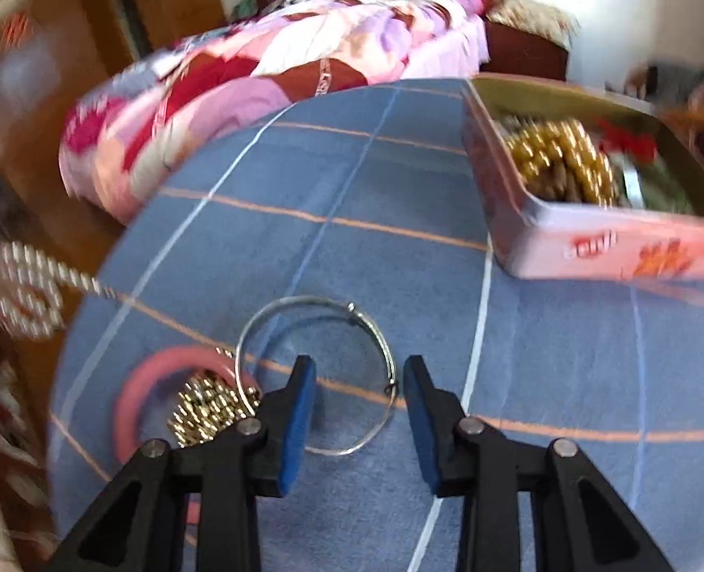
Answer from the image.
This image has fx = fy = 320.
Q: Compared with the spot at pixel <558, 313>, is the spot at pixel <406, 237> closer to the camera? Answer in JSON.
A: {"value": false}
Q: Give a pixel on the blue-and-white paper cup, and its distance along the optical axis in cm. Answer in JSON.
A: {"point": null, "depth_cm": null}
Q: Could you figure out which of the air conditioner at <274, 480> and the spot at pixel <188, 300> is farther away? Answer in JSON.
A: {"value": null}
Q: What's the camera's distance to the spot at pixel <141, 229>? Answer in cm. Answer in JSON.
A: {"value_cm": 18.9}
